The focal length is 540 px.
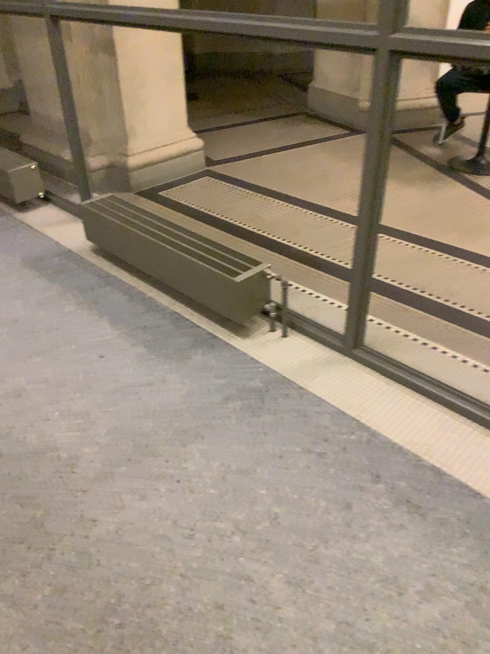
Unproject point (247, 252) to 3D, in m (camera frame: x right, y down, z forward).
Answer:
(0.02, -0.38, 3.06)

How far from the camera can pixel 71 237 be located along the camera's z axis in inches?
125

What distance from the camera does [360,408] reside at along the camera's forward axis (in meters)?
1.94

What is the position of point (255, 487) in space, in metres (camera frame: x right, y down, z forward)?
(0.03, 0.52, 1.66)

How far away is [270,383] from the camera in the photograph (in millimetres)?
2064

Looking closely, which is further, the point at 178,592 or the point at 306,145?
the point at 306,145

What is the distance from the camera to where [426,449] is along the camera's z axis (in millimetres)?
1772

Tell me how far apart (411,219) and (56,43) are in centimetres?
222

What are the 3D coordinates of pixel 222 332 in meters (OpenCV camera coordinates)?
(-0.09, 0.05, 2.34)

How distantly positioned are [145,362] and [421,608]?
4.28ft

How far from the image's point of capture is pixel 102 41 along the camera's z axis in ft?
11.6

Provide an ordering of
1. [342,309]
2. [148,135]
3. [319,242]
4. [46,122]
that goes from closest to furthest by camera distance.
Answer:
[342,309], [319,242], [148,135], [46,122]

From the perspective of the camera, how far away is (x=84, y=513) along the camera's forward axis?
1.59 meters

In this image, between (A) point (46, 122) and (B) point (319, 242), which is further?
(A) point (46, 122)

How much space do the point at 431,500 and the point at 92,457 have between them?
42.1 inches

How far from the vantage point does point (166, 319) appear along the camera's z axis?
2.44 m

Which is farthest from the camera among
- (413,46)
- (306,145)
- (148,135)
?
(306,145)

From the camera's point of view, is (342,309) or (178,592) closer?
(178,592)

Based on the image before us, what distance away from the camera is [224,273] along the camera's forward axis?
223cm

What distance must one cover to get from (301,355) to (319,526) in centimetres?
80

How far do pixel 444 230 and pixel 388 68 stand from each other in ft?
5.80

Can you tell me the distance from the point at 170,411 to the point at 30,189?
2219 mm

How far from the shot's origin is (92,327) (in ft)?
7.88
